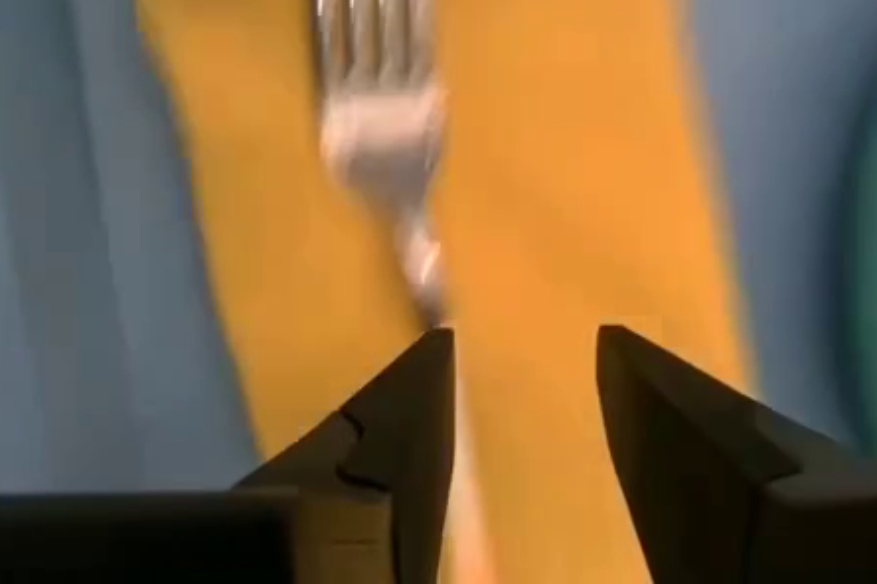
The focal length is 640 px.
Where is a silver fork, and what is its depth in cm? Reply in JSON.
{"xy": [380, 62], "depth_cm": 13.6}
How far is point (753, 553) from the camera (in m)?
0.06
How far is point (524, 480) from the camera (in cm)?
15.4
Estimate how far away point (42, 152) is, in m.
0.11
